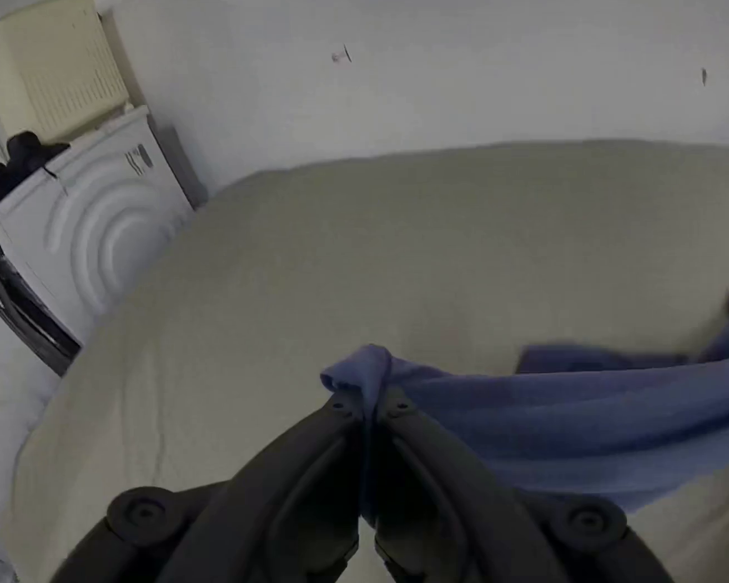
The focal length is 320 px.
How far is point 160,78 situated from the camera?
0.71 m

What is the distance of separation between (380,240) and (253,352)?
241 mm

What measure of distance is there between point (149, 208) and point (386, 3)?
0.82m

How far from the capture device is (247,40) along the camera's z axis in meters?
0.60

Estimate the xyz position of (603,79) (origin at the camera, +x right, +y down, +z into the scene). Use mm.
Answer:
(566, -481, 478)

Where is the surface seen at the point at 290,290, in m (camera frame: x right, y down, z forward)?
(-0.103, -0.001, 0.431)

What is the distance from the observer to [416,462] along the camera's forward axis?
0.237ft

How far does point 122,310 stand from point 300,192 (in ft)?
1.54

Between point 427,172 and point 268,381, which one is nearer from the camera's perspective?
point 268,381

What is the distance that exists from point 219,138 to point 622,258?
3.421 feet

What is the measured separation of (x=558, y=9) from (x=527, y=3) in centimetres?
7.6

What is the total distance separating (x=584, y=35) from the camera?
0.42 metres

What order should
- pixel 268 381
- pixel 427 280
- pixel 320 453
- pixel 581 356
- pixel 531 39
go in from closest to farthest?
pixel 320 453, pixel 581 356, pixel 268 381, pixel 427 280, pixel 531 39

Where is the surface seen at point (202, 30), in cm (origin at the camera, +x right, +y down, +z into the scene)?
(-45.8, -70.5, 58.7)

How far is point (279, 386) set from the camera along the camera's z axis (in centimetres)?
32.1

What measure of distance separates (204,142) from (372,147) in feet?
1.85

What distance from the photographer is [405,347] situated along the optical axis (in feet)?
1.04

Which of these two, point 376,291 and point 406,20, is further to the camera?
point 406,20

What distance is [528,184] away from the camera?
479 mm

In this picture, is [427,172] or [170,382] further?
[427,172]

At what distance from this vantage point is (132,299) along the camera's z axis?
0.55 m

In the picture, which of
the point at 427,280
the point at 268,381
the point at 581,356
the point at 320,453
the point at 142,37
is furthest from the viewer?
the point at 142,37

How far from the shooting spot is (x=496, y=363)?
10.77 inches
